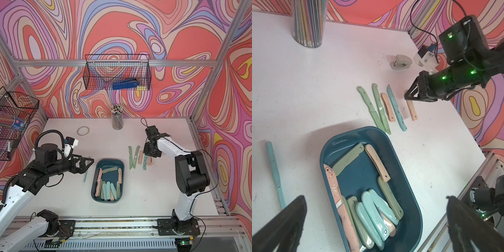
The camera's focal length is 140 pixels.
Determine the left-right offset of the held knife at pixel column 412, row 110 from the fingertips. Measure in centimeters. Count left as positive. -13.2
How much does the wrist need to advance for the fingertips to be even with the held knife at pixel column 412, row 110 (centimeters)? 39.7
